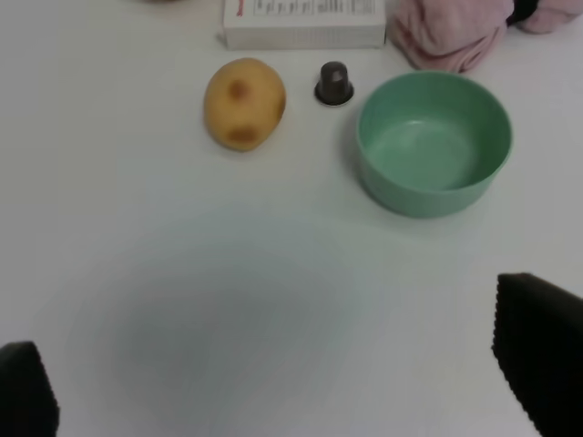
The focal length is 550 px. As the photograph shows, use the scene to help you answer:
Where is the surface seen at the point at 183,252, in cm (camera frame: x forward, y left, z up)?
(40.6, 7.8, -2.3)

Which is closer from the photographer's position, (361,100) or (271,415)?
(271,415)

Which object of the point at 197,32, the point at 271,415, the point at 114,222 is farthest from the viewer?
the point at 197,32

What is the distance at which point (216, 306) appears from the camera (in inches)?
15.08

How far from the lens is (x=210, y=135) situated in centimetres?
46.0

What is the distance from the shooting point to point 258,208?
16.59 inches

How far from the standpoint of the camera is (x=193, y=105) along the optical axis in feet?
1.57

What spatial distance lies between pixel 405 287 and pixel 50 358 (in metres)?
0.25

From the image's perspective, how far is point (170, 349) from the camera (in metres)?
0.37

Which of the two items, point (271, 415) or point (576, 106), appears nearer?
point (271, 415)

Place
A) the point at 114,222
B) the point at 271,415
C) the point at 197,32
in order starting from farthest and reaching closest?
the point at 197,32
the point at 114,222
the point at 271,415

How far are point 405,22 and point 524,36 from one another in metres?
0.12

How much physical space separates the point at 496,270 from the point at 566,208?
77 millimetres

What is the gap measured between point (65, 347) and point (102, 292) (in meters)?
0.04

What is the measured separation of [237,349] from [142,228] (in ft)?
0.40

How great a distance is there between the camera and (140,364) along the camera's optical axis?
366 millimetres

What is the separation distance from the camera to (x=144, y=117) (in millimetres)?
475

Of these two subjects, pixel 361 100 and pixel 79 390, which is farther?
pixel 361 100

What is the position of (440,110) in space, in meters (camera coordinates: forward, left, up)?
(0.437, -0.120, 0.088)

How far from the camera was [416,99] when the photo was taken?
1.411ft

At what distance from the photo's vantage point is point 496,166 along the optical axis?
38.6 cm

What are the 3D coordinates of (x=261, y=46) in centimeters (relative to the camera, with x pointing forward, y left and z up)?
(50.6, 2.5, 16.0)
